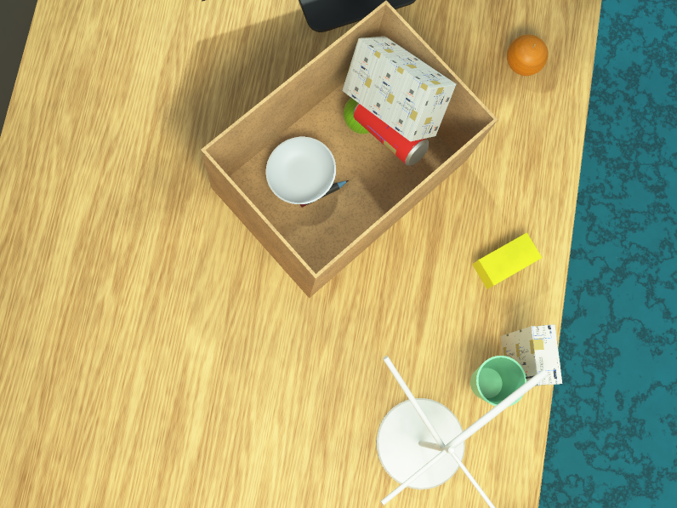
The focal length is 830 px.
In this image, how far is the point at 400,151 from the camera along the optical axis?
1.346m

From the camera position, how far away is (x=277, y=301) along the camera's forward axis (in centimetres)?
143.0

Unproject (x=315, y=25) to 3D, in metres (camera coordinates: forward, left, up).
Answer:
(1.519, 0.041, 0.420)

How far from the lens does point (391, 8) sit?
1.309 metres

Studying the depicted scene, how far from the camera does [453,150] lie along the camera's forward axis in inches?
59.05

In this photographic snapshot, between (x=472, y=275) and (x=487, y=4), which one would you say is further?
(x=487, y=4)

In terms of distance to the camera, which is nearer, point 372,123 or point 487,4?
point 372,123

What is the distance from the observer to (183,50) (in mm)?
1501

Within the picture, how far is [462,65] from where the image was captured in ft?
5.044

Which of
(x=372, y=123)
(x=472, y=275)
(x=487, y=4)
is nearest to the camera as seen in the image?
(x=372, y=123)

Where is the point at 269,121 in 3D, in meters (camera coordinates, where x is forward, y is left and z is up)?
(1.364, 0.114, 0.219)

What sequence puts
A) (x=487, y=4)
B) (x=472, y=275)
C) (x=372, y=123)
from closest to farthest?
(x=372, y=123), (x=472, y=275), (x=487, y=4)

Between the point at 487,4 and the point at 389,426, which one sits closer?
the point at 389,426

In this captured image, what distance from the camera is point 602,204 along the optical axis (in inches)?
91.73

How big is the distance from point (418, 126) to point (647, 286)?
1.291 m

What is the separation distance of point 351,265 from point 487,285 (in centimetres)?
24.0

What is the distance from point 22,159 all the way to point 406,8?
747mm

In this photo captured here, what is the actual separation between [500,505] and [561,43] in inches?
33.41

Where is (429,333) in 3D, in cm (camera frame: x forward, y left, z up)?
(144.0, -15.9, -13.8)

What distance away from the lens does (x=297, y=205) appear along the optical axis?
4.793 ft

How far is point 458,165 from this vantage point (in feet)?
4.792

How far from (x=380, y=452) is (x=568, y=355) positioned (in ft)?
3.360

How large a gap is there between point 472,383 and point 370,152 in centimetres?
44.9
